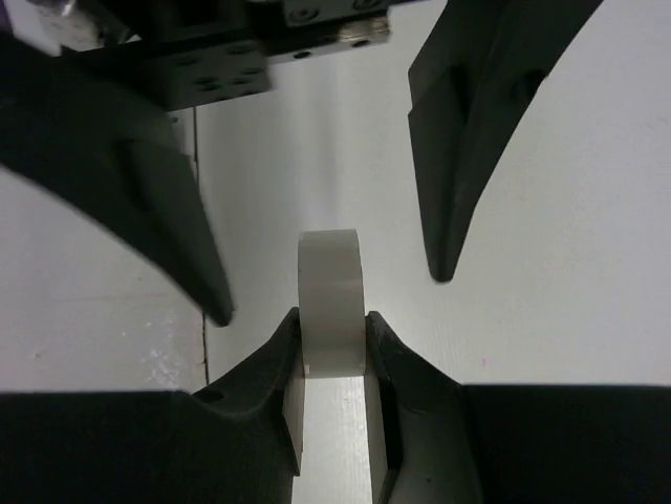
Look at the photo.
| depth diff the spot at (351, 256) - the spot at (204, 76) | 2 cm. |
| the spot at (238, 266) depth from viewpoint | 39 cm. |
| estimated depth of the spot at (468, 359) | 39 cm. |
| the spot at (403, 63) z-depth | 41 cm. |
